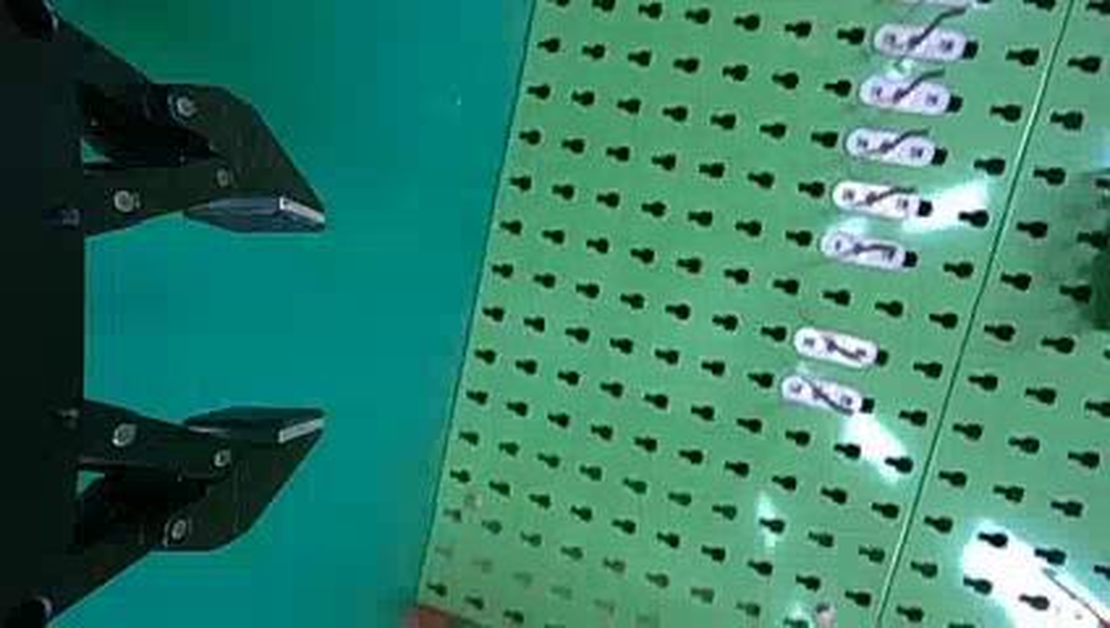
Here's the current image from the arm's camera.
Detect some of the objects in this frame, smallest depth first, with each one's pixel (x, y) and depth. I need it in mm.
1. green metal pegboard: [1011, 522], 542 mm
2. green metal pegboard: [739, 255], 580 mm

